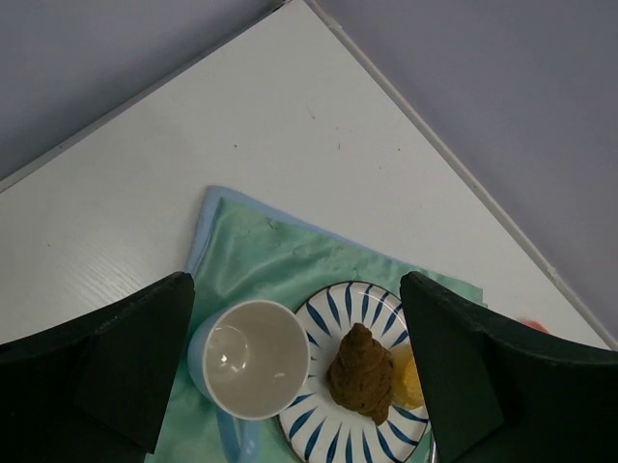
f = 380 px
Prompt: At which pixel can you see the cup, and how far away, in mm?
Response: (255,357), 335 mm

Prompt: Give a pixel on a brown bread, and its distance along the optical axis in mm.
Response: (362,371), 348 mm

